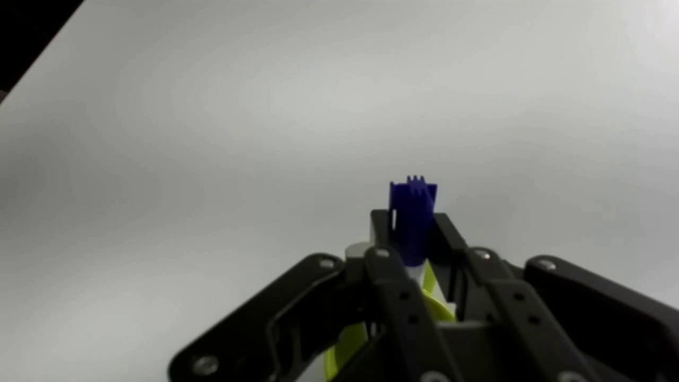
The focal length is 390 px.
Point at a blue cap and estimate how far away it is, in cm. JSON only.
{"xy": [411, 194], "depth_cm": 15.7}
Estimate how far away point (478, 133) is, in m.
0.33
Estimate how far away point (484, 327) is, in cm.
9.8
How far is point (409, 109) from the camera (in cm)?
33.3
